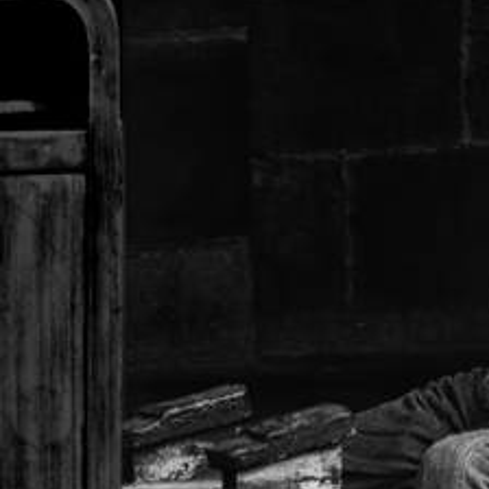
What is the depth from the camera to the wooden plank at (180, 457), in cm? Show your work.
Edges: (124, 444), (238, 431)
True size across the line of sight ≈ 19.9 cm
Size in the image = √((238 - 124)² + (444 - 431)²) = 115 px
Focal length ≈ 5660 px
Depth = focal length × true size / size in the image = 5660 × 19.9 / 115 = 979.4 cm
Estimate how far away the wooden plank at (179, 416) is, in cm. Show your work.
Edges: (122, 433), (250, 399)
True size across the line of sight ≈ 22.7 cm
Size in the image = √((250 - 122)² + (433 - 399)²) = 132 px
Depth = focal length × true size / size in the image = 5660 × 22.7 / 132 = 973.3 cm
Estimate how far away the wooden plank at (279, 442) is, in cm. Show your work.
Edges: (207, 459), (352, 417)
True size across the line of sight ≈ 25.1 cm
Size in the image = √((352 - 207)² + (459 - 417)²) = 151 px
Depth = focal length × true size / size in the image = 5660 × 25.1 / 151 = 940.8 cm
